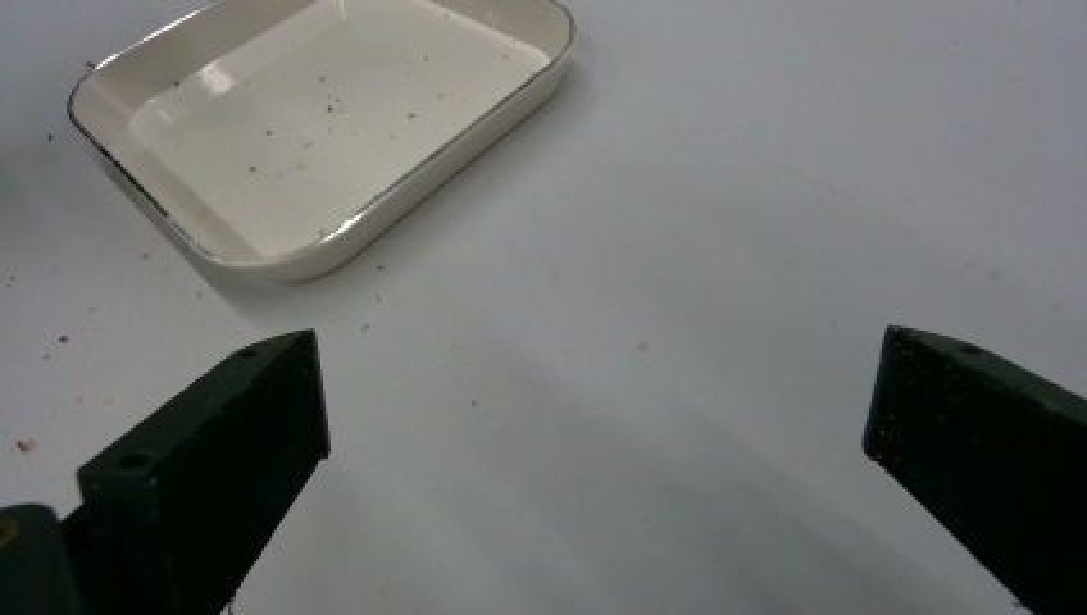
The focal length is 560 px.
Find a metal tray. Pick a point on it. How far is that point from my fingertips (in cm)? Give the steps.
Where the fingertips would meet: at (586, 349), depth ~ 11.2 cm
Metal tray: at (288, 114), depth ~ 20.9 cm
Forward = object depth - fingertip depth = 20.9 - 11.2 = 9.7 cm
Right of the fingertips ~ -10.5 cm
Down from the fingertips ~ -8.2 cm
Straight-line distance = sqrt(forward**2 + right**2 + down**2) = sqrt(9.7**2 + (-10.5)**2 + (-8.2)**2) = 16.5 cm
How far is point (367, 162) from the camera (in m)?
0.19
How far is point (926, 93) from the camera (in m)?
0.19
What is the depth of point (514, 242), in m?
0.17
